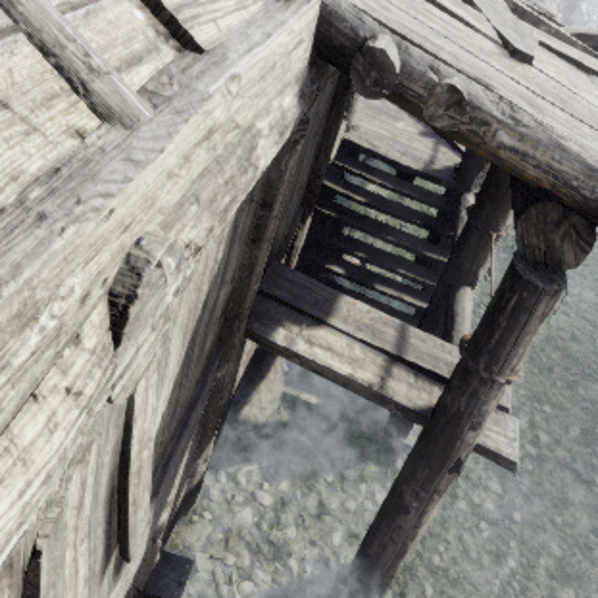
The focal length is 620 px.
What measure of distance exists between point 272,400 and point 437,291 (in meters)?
2.55

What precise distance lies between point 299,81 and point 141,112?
1.73m

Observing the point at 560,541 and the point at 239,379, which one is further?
the point at 560,541

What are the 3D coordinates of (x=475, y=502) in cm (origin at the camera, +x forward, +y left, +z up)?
(850, -225, -250)

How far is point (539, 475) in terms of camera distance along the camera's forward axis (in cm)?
913

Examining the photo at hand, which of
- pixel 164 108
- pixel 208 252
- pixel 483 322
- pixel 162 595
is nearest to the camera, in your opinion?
pixel 164 108

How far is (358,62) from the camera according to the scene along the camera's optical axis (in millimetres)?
3535

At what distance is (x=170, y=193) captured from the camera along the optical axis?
223 centimetres

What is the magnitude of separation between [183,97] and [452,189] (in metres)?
7.42

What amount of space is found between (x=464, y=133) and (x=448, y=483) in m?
3.33

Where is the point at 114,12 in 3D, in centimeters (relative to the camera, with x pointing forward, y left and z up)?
(217, 70, 109)

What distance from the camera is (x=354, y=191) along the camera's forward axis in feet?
29.5

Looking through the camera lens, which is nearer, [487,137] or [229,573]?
[487,137]

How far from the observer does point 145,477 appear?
3.36 m

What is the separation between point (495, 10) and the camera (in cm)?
500

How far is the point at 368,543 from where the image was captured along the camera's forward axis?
22.2 ft

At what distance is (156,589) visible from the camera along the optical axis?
549 centimetres

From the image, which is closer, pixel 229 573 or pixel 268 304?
pixel 268 304

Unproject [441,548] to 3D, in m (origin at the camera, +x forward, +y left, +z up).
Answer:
(7.91, -1.66, -2.83)

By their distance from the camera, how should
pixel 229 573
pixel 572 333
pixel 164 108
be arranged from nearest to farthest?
1. pixel 164 108
2. pixel 229 573
3. pixel 572 333

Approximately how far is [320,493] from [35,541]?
582 cm

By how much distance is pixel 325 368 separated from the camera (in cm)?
560

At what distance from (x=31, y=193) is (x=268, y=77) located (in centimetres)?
165
